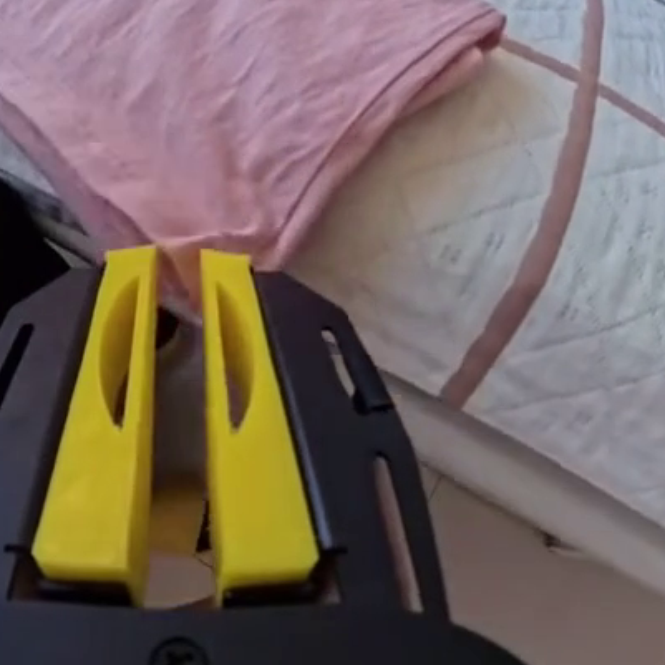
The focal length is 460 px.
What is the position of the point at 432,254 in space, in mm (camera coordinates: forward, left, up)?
(190, -41, 31)

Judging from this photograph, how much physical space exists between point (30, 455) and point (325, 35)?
0.21 m

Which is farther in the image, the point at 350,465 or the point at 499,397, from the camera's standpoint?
the point at 499,397

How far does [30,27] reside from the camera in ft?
0.62

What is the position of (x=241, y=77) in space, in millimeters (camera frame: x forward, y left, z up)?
(180, 34, 110)

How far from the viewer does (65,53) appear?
7.43 inches

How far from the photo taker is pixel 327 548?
65mm

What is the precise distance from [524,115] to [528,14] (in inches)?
3.29

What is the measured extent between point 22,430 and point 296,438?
4.7cm

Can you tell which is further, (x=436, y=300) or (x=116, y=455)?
(x=436, y=300)

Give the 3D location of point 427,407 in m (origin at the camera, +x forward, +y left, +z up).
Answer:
(0.242, -0.050, -0.038)

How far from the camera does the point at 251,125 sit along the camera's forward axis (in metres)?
0.18

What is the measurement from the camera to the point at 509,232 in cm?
18.3

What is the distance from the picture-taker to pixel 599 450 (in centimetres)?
19.6

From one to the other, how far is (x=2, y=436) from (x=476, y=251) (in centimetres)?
17.4

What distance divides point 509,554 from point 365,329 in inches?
25.43

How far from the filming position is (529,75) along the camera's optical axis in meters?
0.20

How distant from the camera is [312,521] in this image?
2.69 inches

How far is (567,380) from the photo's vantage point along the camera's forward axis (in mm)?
190

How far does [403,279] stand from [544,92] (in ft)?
0.38

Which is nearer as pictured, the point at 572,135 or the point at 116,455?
the point at 116,455
